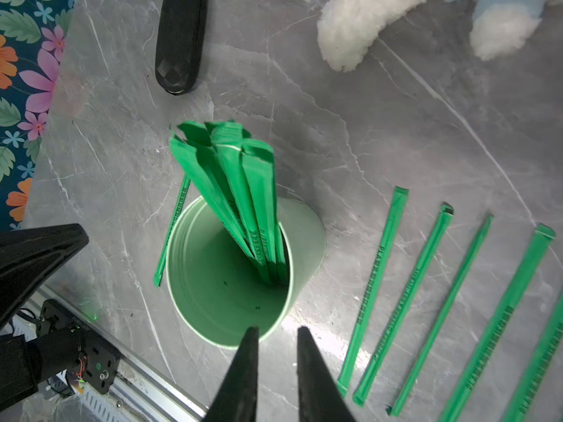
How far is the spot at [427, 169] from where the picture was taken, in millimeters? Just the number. 269
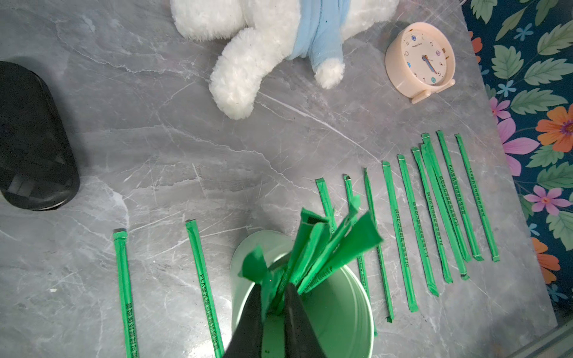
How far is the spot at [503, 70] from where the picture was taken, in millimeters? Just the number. 462
